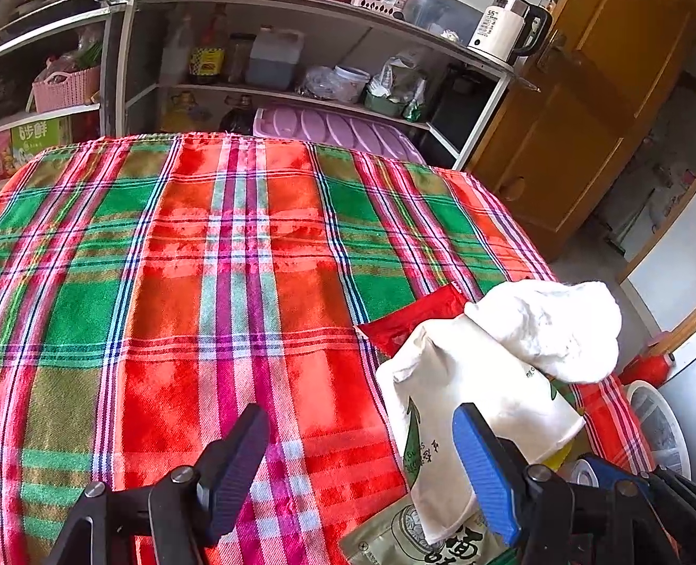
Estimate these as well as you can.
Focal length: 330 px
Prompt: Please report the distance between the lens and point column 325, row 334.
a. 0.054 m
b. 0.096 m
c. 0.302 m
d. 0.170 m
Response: d. 0.170 m

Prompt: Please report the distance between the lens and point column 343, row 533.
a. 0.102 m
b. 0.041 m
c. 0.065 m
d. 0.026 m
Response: a. 0.102 m

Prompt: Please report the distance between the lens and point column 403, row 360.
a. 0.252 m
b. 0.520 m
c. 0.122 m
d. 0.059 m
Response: c. 0.122 m

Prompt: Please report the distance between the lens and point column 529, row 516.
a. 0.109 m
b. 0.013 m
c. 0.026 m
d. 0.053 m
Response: d. 0.053 m

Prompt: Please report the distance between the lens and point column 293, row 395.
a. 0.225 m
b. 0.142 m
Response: b. 0.142 m

